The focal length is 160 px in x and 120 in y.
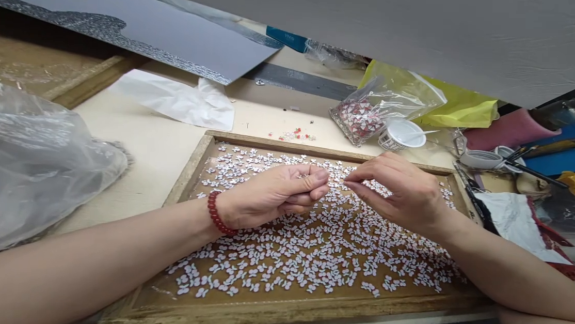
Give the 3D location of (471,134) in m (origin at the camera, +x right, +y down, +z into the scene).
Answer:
(0.480, -0.097, 0.352)

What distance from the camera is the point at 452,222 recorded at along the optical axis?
0.420 ft

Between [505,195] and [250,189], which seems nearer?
[250,189]

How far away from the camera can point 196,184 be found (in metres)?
0.241

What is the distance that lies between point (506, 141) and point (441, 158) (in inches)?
6.51

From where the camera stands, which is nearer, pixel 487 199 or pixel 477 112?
pixel 477 112

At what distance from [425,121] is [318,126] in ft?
0.838

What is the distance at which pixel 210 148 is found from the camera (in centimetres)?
26.6

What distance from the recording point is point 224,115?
30.1 cm

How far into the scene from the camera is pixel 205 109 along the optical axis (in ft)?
0.984

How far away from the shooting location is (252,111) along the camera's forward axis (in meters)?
0.317

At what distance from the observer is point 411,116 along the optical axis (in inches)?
9.15

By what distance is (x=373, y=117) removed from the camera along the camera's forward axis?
0.851 ft

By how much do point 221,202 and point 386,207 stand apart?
0.157 metres

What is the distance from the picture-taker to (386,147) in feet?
1.025

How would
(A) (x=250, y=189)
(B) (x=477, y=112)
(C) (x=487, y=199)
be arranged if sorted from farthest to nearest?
(C) (x=487, y=199) > (B) (x=477, y=112) > (A) (x=250, y=189)

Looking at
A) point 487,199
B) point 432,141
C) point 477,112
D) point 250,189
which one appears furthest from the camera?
point 432,141

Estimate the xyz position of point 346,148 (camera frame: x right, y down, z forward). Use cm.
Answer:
(11.6, -3.6, 30.4)

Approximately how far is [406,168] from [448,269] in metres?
0.259

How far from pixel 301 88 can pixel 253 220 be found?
0.369m

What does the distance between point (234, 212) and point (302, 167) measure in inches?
3.70

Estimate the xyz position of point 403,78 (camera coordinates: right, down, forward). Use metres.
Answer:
(0.189, -0.180, 0.241)
